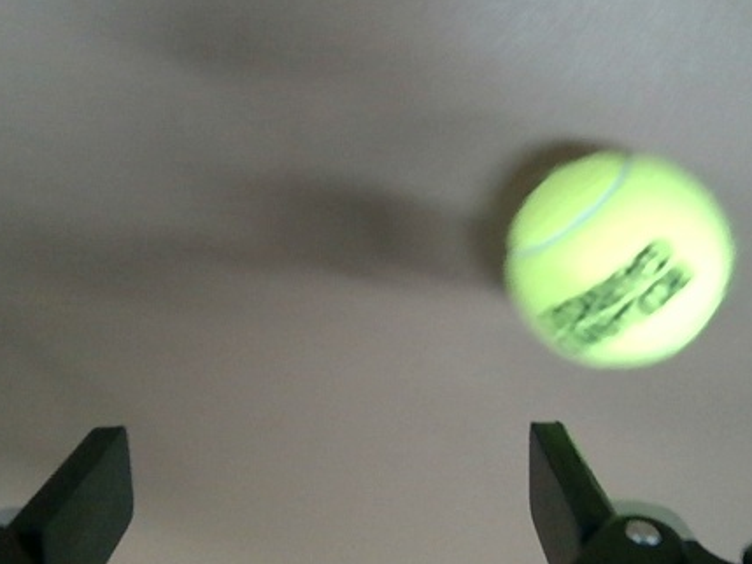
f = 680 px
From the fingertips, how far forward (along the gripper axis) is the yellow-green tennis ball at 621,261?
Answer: Looks like 2.7 centimetres.
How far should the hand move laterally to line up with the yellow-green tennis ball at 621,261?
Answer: 7.9 centimetres to the right.
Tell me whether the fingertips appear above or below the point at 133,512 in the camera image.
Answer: In the camera image, the fingertips are above the point at 133,512.
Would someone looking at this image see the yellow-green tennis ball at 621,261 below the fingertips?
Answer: No.
